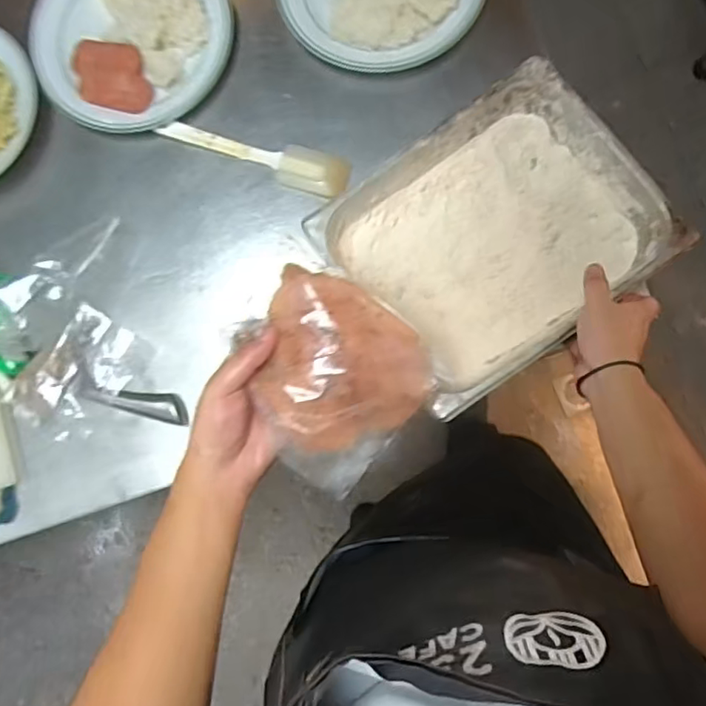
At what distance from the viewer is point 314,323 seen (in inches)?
18.45

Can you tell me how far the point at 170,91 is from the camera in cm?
71.3

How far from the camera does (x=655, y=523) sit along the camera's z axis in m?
0.443

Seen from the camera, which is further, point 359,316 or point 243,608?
point 243,608

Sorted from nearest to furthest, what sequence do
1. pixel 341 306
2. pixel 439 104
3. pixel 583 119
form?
pixel 341 306
pixel 583 119
pixel 439 104

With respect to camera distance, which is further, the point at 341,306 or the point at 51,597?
the point at 51,597

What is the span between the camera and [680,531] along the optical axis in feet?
1.413

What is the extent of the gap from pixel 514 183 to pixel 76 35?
561 millimetres

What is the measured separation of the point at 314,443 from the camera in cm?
48.0

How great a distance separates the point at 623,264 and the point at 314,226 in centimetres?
34.4

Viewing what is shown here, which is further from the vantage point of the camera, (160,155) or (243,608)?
(243,608)

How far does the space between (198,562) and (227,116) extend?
54.3cm

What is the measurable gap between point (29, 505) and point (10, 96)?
49.5 centimetres

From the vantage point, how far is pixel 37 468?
0.689 meters

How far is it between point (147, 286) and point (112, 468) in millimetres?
216

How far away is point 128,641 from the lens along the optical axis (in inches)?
15.85

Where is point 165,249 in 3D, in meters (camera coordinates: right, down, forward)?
(-0.225, -0.125, 0.700)

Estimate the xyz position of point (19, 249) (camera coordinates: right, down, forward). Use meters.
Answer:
(-0.412, -0.128, 0.723)

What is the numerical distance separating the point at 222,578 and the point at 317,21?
2.082 feet

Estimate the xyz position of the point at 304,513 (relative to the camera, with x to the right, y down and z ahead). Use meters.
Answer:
(-0.123, 0.410, 1.487)

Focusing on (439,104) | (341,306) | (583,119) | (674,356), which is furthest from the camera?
(674,356)

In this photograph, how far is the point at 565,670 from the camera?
9.85 inches

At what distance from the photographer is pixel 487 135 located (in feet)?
2.219
